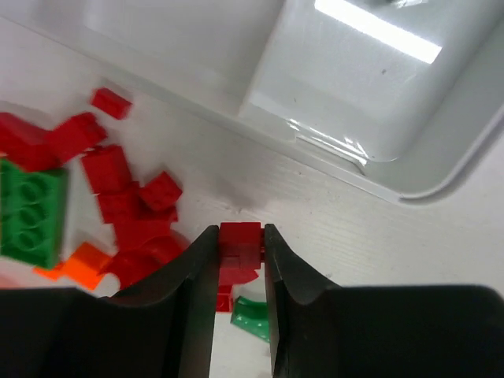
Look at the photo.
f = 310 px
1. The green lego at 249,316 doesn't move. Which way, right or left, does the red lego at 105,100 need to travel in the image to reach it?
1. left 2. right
2
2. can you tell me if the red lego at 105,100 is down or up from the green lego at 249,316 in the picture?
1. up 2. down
1
